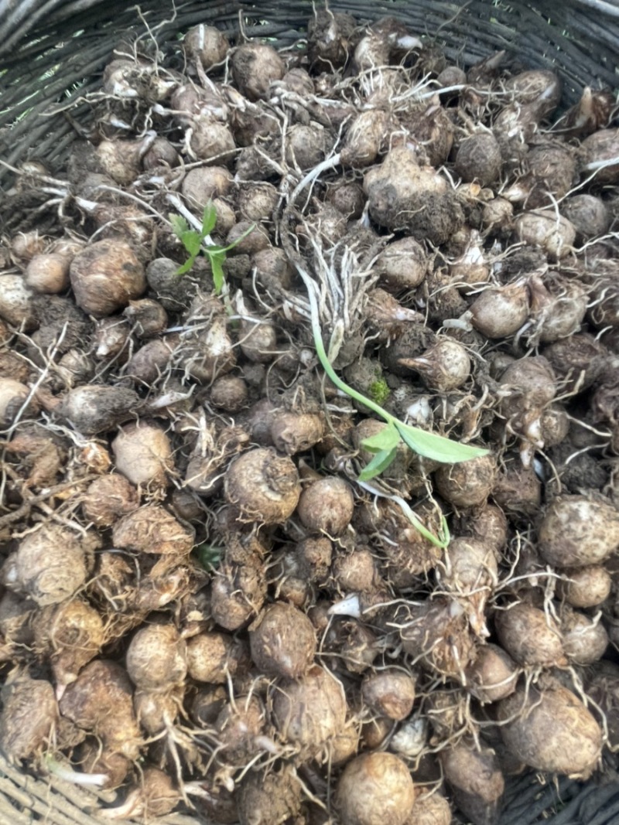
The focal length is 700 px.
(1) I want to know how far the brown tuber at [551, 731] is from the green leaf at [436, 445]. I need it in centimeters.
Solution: 13.0 centimeters
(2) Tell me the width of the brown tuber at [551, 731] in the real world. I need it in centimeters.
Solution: 3.5 centimeters
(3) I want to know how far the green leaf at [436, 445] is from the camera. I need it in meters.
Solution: 0.270 meters
